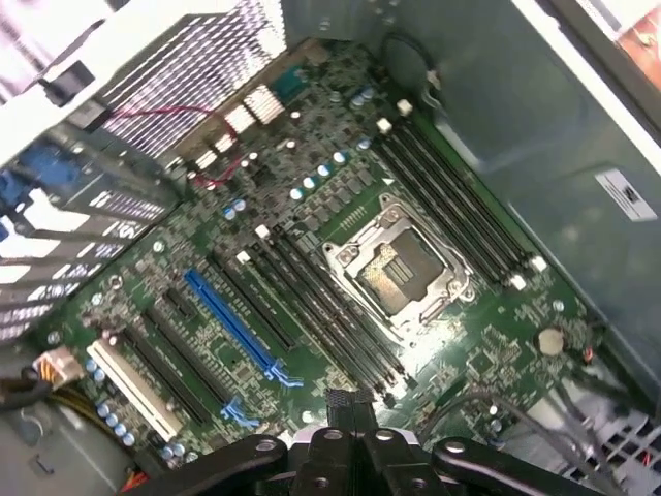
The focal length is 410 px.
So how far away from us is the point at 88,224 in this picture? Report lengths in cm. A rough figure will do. 23 cm
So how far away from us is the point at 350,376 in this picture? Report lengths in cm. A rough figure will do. 30 cm
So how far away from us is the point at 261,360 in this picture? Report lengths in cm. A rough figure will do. 29 cm
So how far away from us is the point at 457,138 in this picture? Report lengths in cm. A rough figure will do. 30 cm
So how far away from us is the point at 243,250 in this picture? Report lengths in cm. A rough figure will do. 30 cm
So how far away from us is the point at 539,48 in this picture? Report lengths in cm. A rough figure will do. 17 cm
